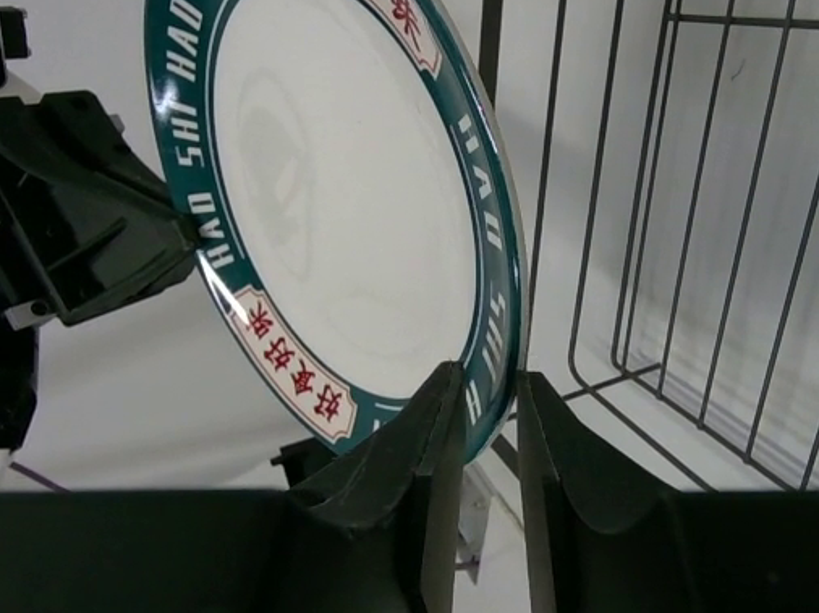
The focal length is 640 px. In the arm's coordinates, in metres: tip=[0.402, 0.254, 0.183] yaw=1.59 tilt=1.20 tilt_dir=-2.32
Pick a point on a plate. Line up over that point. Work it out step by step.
Plate: pixel (332, 152)
Where the gripper would land: (494, 381)
Offset right in the image ≈ -0.064 m
Offset up in the image ≈ 0.056 m
Image right, in the arm's axes = (cos(yaw), sin(yaw)) = (cos(1.59), sin(1.59)) = (-0.019, 1.000)
Image up, in the arm's axes = (-sin(yaw), cos(yaw)) = (-1.000, -0.019)
Move = offset right × image right + offset up × image up = -0.064 × (-0.019, 1.000) + 0.056 × (-1.000, -0.019) = (-0.055, -0.065) m
Target = tip + move = (0.402, 0.254) + (-0.055, -0.065) = (0.347, 0.189) m
Distance to move = √((-0.055)² + (-0.065)²) = 0.085 m
Lined up to begin with (within 0.02 m)? 0.085 ≥ 0.02, so no
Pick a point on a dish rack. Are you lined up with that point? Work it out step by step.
Dish rack: pixel (742, 308)
Where the gripper would land: (494, 381)
Offset right in the image ≈ -0.083 m (measured in the arm's xy plane; from this camera angle, the point appears right of the landing spot)
Offset up in the image ≈ -0.012 m (measured in the arm's xy plane; from this camera angle, the point appears above the landing spot)
Image right, in the arm's axes = (cos(yaw), sin(yaw)) = (cos(1.59), sin(1.59)) = (-0.019, 1.000)
Image up, in the arm's axes = (-sin(yaw), cos(yaw)) = (-1.000, -0.019)
Move = offset right × image right + offset up × image up = -0.083 × (-0.019, 1.000) + (-0.012) × (-1.000, -0.019) = (0.014, -0.083) m
Target = tip + move = (0.402, 0.254) + (0.014, -0.083) = (0.416, 0.171) m
Distance to move = √(0.014² + (-0.083)²) = 0.084 m
Lined up (within 0.02 m)? 0.084 ≥ 0.02, so no
